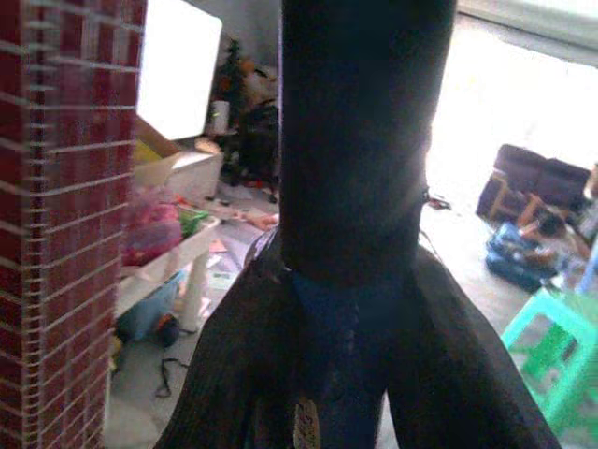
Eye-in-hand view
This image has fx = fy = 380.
Query: The surface at (89, 393) is how far from the camera? (Unit: mm) A rough figure will do. Reply in plain English.
Result: Around 682 mm.
Query: How far does the surface at (111, 264) lie from the point of view of this shot? (Unit: mm) A rough figure will do. Reply in plain English.
Result: That's 611 mm.
Query: depth of the surface at (35, 200)
(Unit: mm) A rough figure will do. Reply in plain English.
Result: Roughly 425 mm.
Query: Is the surface at (307, 300) less than 46 mm out from the lens?
Result: No
Query: Distance of the surface at (35, 200) relative to the surface at (192, 318)? (Unit: mm) A rough figure will do. Reply in plain English.
Result: Looks like 836 mm.
Query: What's the depth of the surface at (291, 430) in this frame? (Unit: mm) A rough figure will do. Reply in plain English.
Result: Estimated at 66 mm.
